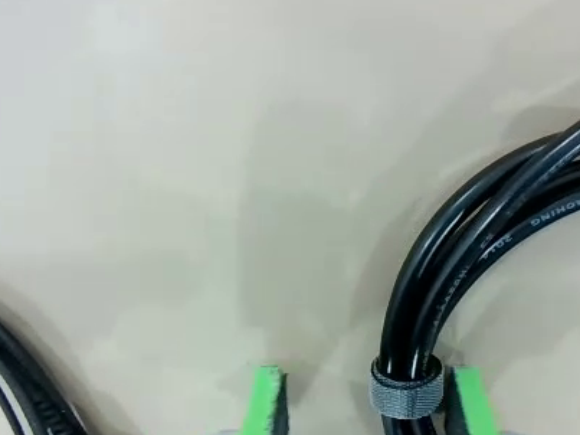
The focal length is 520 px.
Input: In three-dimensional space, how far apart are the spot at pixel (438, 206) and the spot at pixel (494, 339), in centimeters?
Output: Roughly 4.3 cm in a straight line.
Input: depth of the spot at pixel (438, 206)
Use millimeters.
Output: Close to 134 mm.
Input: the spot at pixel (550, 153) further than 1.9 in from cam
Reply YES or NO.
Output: YES
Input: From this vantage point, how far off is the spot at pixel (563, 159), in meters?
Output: 0.108 m or so.
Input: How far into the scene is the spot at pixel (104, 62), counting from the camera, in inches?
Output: Somewhere near 5.5 in.
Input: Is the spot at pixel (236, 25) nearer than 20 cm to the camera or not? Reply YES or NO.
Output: YES
